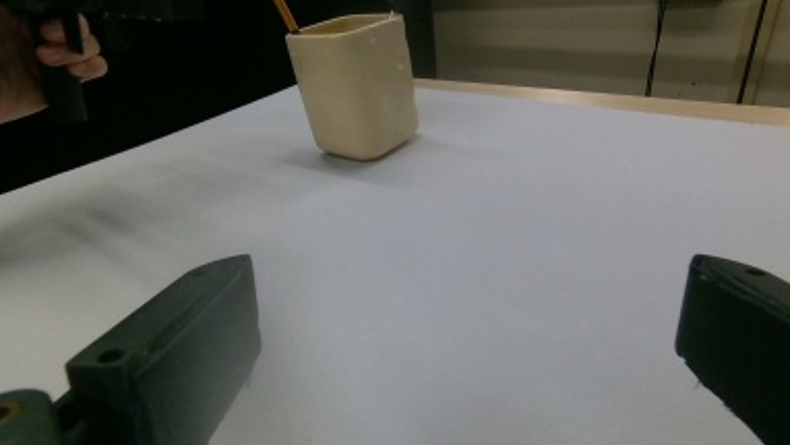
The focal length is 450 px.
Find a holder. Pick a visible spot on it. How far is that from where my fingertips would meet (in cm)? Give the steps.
Where the fingertips would meet: pixel (462, 267), depth ~ 11.2 cm
Holder: pixel (354, 85), depth ~ 36.3 cm
Forward = object depth - fingertip depth = 36.3 - 11.2 = 25.1 cm
Right of the fingertips ~ -6.7 cm
Down from the fingertips ~ -13.2 cm
Distance = sqrt(forward**2 + right**2 + down**2) = sqrt(25.1**2 + (-6.7)**2 + (-13.2)**2) = 29.1 cm
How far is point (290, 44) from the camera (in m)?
0.376
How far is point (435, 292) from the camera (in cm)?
24.7
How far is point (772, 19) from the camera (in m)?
1.140
